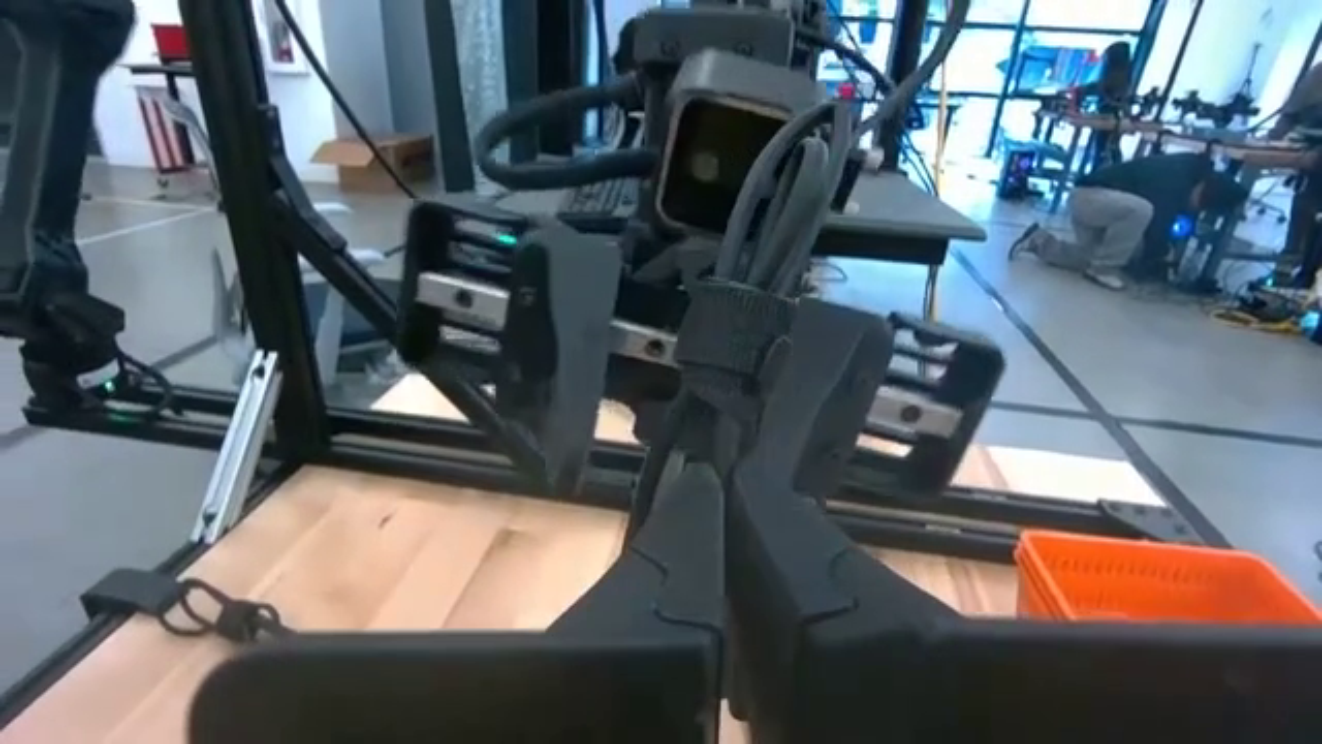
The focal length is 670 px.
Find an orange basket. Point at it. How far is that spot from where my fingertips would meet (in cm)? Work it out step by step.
Where the fingertips would meet: at (720, 491), depth: about 10.9 cm
Orange basket: at (1089, 577), depth: about 44.1 cm
Ahead = object depth - fingertip depth = 44.1 - 10.9 = 33.2 cm
Right of the fingertips: about 27.8 cm
Down from the fingertips: about 11.5 cm
Total distance = sqrt(ahead^2 + right^2 + down^2) = sqrt(33.2^2 + 27.8^2 + 11.5^2) = 44.8 cm
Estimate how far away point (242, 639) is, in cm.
41.0
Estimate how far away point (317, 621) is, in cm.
43.2
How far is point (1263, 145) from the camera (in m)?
3.56
